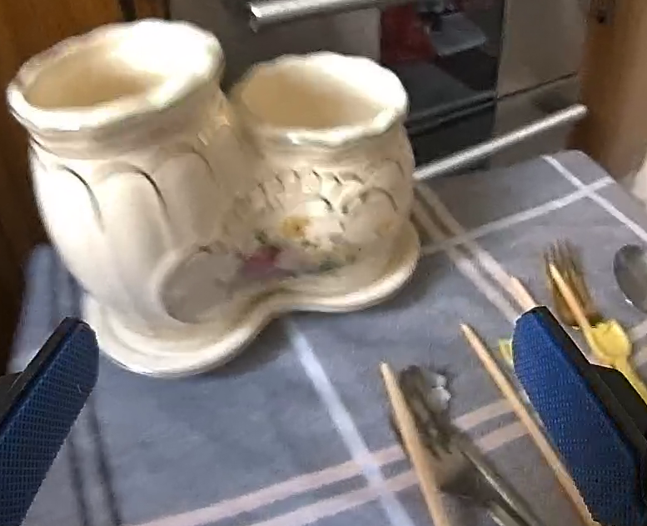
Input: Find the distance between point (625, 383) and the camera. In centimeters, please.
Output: It's roughly 8.2 cm from the lens.
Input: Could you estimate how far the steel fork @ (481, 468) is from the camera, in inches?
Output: About 8.6 in.
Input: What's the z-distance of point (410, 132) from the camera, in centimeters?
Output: Roughly 57.7 cm from the viewpoint.
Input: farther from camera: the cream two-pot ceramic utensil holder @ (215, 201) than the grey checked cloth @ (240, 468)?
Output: no
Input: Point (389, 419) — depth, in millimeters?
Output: 239 mm.
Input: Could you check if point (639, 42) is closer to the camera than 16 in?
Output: no
